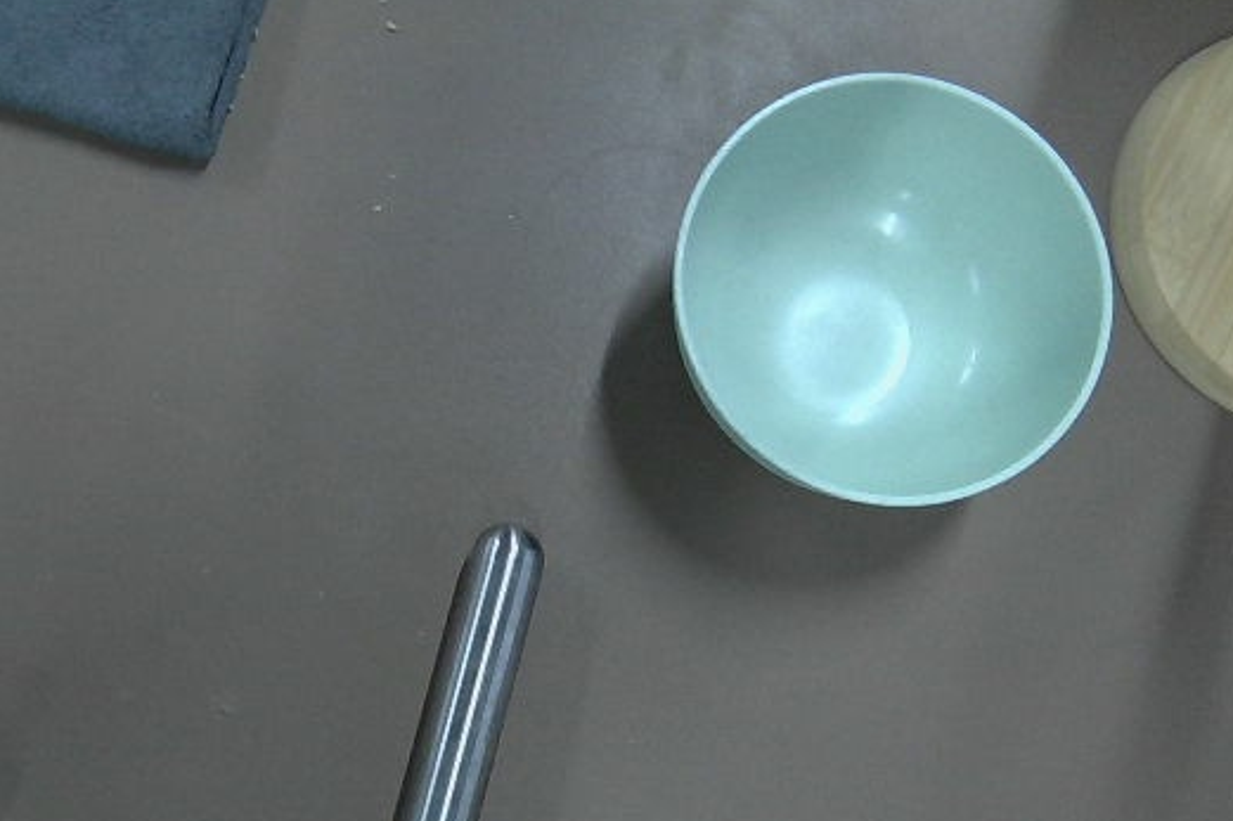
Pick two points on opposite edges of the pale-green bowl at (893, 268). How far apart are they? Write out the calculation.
True span ≈ 13.3 cm
Opposite edges: (892, 74), (892, 505)
Apparent span = 505 - 74 = 431 px
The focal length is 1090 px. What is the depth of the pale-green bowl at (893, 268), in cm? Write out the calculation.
Depth = focal length * true span / apparent span = 1090 * 13.3 / 431 = 33.6 cm
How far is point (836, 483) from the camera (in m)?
0.338
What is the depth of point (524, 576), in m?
0.354
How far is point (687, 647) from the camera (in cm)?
37.1
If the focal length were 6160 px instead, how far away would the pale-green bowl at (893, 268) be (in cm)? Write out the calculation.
Depth = focal length * true span / apparent span = 6160 * 13.3 / 431 = 190.1 cm
